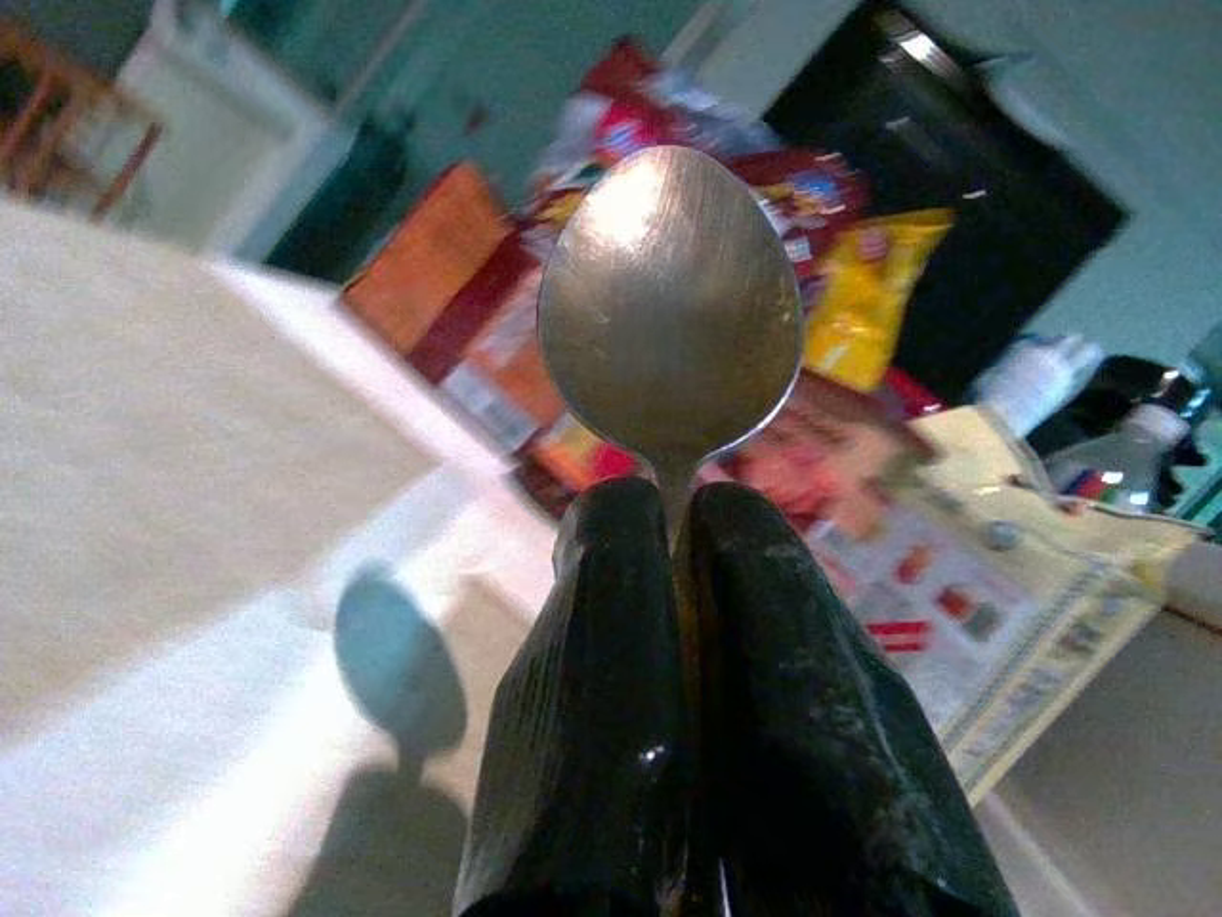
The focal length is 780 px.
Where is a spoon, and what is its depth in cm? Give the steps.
Position in the image: (669, 295)
Edge pixels: (584, 199), (756, 428)
Apparent span = √((756 - 584)² + (428 - 199)²) = 286 px
Real span ≈ 4.7 cm
Depth = focal length × real span / apparent span = 780 × 4.7 / 286 = 12.8 cm
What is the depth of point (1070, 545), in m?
0.364
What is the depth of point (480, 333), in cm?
45.5
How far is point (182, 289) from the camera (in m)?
0.268
